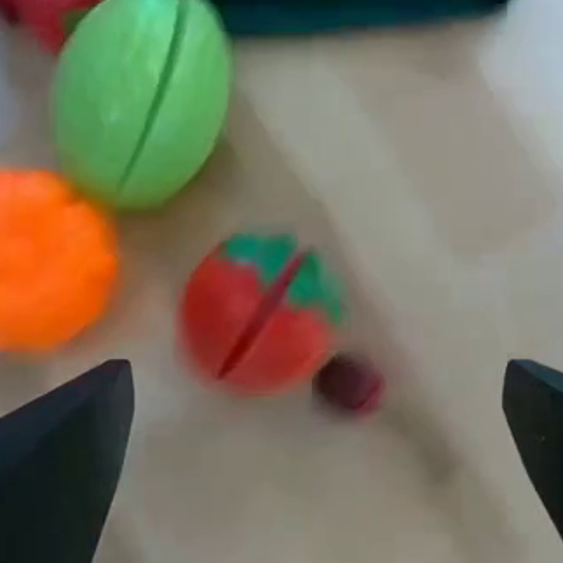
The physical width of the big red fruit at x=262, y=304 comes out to 4.2 centimeters.
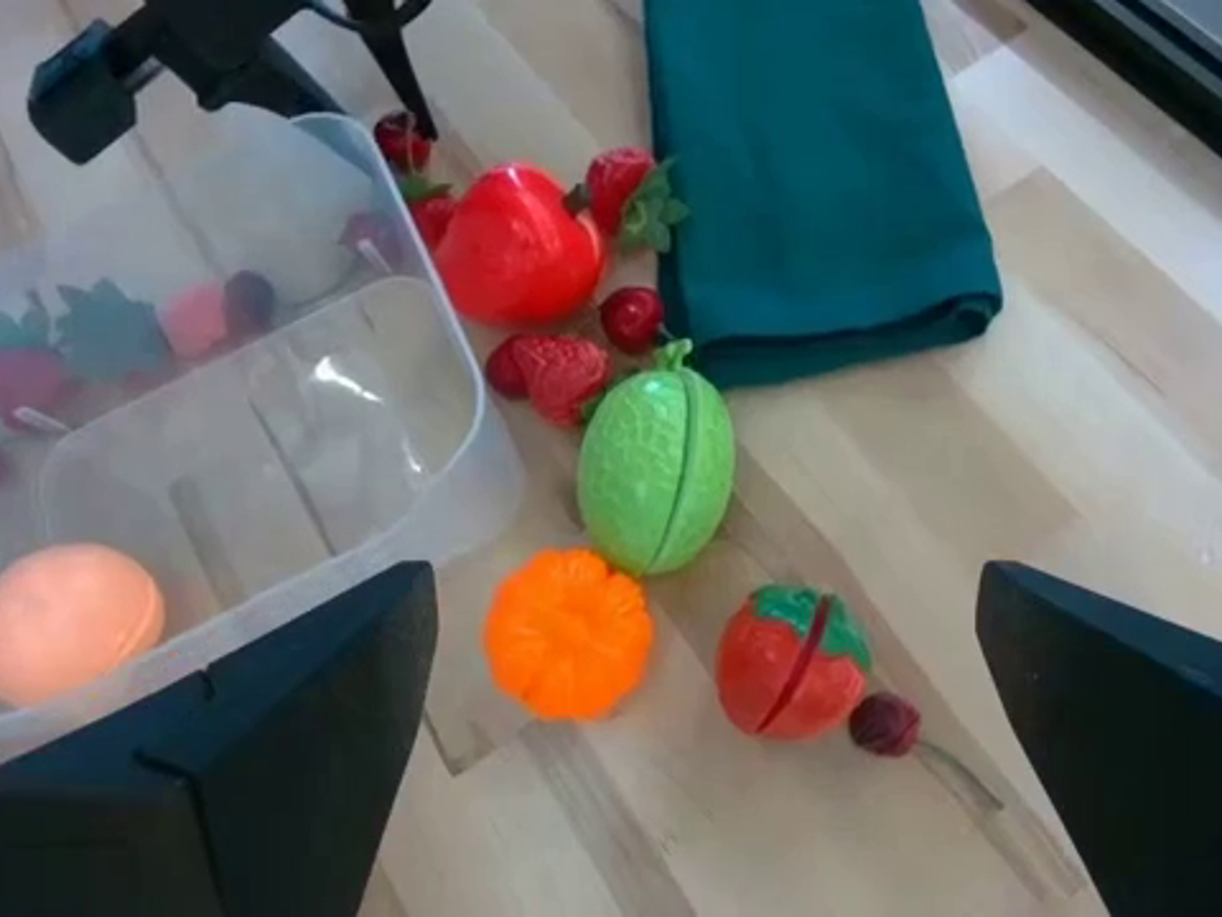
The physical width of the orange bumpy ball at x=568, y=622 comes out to 5.1 centimeters.
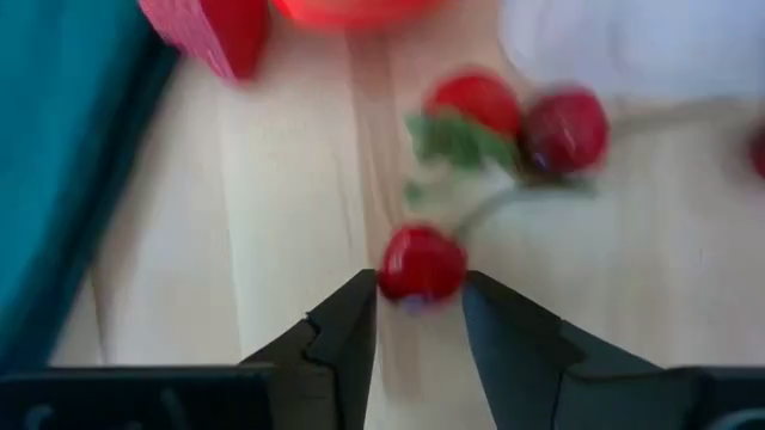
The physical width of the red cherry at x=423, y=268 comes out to 2.3 centimeters.
